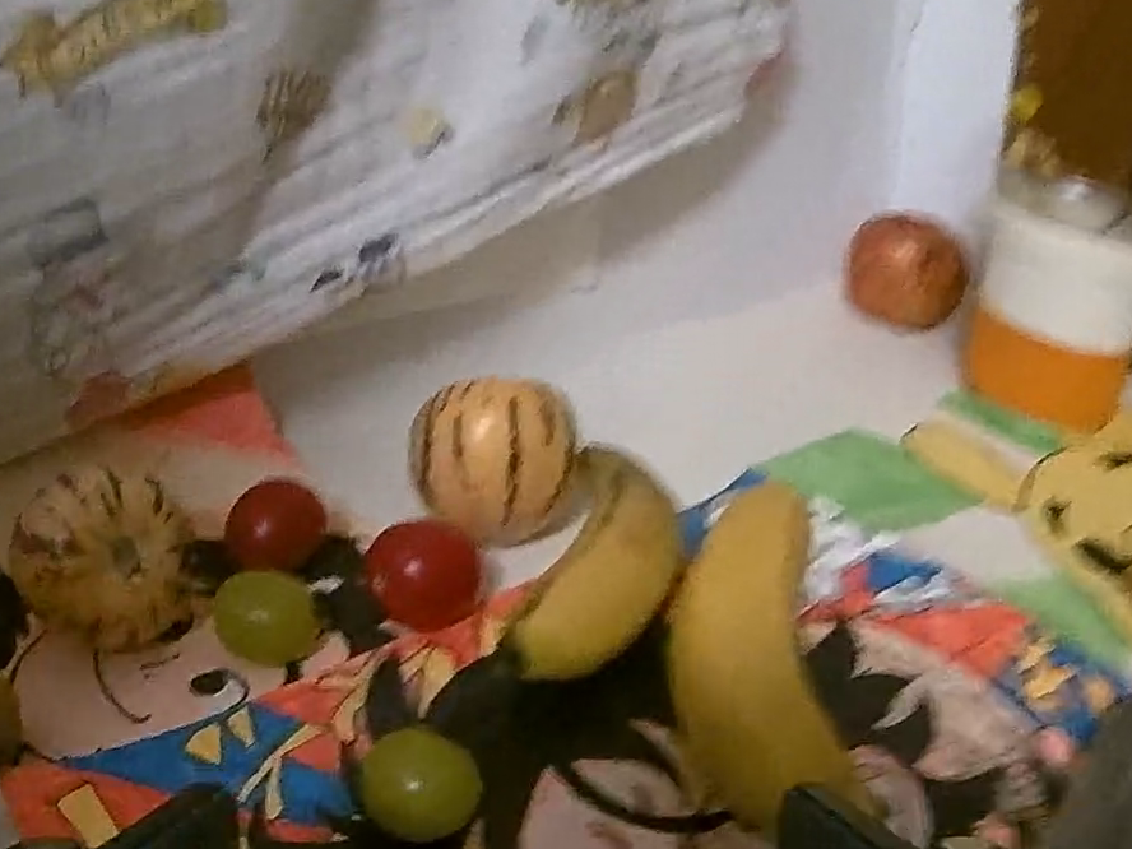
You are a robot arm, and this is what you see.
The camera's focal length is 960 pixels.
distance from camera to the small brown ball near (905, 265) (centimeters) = 43.4
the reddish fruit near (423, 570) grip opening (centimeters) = 3.1
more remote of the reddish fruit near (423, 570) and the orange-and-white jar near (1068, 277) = orange-and-white jar
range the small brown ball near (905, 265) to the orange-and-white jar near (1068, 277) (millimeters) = 109
